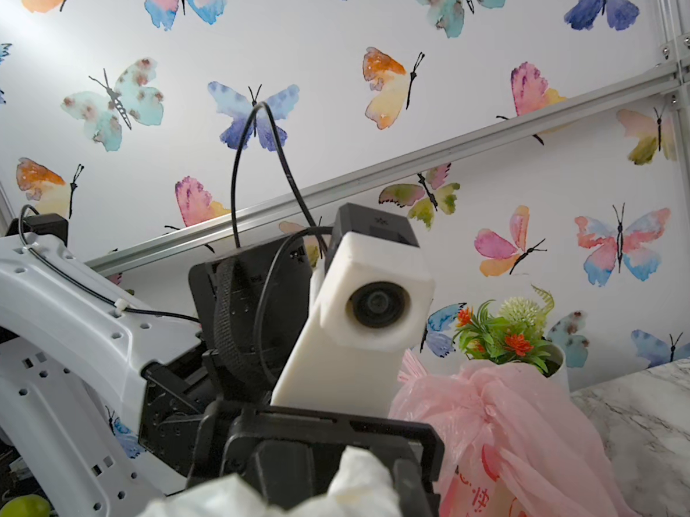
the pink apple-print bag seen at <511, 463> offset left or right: Right: 4.3 inches.
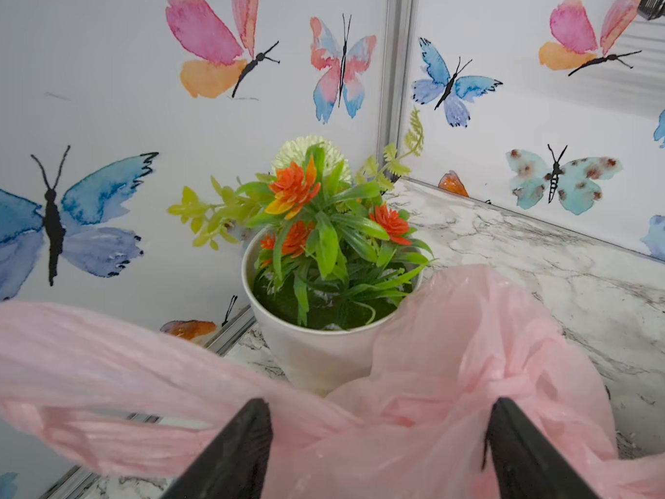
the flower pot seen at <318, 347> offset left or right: Left: 1.3 inches.
